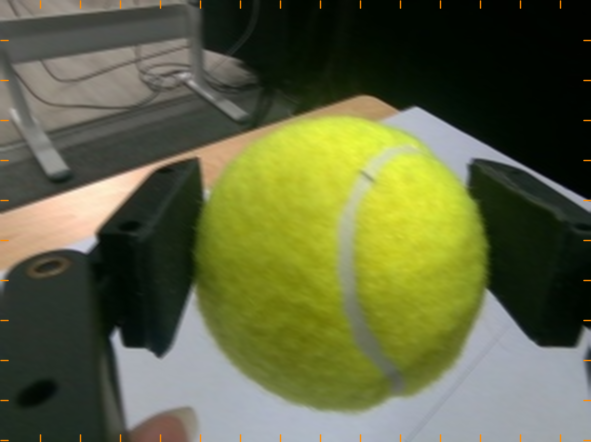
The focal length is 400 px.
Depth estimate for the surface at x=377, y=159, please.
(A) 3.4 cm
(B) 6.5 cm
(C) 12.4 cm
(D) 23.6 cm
(B) 6.5 cm
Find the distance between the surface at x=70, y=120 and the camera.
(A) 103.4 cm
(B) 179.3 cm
(B) 179.3 cm
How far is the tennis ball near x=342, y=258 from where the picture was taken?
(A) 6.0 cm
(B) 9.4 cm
(A) 6.0 cm
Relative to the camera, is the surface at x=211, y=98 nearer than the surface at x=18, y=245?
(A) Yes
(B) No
(B) No
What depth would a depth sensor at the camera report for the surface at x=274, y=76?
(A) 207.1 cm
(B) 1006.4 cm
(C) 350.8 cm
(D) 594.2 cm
(A) 207.1 cm
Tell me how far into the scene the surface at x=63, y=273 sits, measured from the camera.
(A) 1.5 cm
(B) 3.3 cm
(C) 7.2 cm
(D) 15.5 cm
(C) 7.2 cm
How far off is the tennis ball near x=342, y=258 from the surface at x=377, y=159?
1.8 cm.
